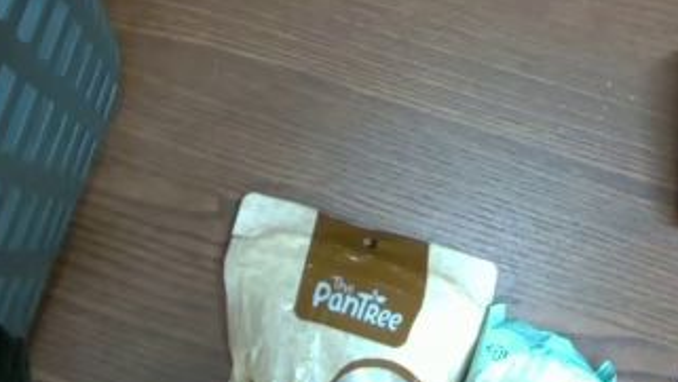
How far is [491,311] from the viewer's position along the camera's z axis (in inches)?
15.81

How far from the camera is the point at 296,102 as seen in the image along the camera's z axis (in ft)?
1.380

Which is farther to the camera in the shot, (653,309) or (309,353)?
(653,309)

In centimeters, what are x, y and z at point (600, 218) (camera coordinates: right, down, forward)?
(16.0, 1.6, 42.1)

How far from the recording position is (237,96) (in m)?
0.419

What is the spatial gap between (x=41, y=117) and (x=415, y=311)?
21.7 cm

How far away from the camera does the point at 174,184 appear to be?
1.349 feet

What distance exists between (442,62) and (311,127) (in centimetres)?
9.3

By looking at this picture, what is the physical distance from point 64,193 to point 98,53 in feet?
0.239

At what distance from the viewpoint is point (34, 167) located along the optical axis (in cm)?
28.8

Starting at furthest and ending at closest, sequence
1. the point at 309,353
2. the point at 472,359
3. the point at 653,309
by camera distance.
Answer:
1. the point at 653,309
2. the point at 472,359
3. the point at 309,353

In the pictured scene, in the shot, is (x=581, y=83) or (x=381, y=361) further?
(x=581, y=83)

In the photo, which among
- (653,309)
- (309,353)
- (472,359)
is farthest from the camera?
(653,309)

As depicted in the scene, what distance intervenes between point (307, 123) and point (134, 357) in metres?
0.167

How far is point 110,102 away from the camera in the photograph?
1.231ft

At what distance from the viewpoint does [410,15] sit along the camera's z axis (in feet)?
1.413

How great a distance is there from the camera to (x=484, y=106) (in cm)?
42.6

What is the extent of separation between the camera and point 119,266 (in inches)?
15.90

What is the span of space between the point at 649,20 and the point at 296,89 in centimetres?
23.6

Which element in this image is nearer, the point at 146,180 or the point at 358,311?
the point at 358,311

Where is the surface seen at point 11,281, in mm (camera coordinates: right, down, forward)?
(-144, 39, 308)

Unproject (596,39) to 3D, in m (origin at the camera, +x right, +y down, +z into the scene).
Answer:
(0.167, -0.099, 0.435)

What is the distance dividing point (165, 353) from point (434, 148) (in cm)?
19.6
